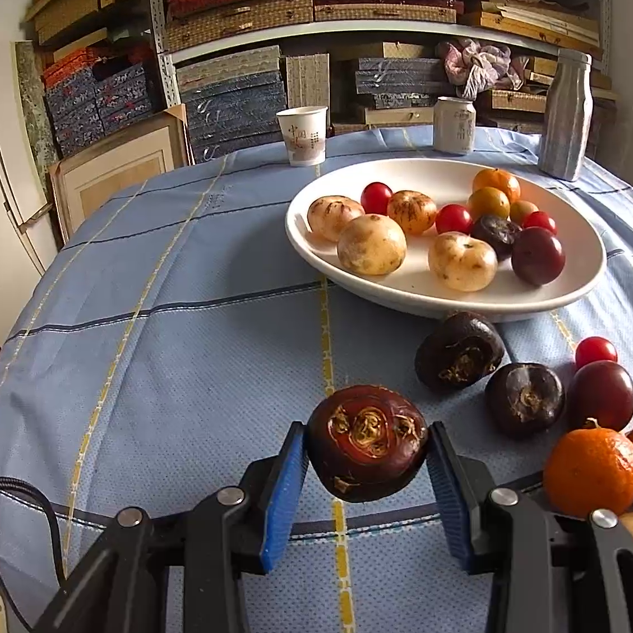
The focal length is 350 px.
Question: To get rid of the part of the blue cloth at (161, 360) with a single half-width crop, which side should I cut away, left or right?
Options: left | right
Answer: left

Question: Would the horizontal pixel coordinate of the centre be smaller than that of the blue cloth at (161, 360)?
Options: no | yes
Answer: no

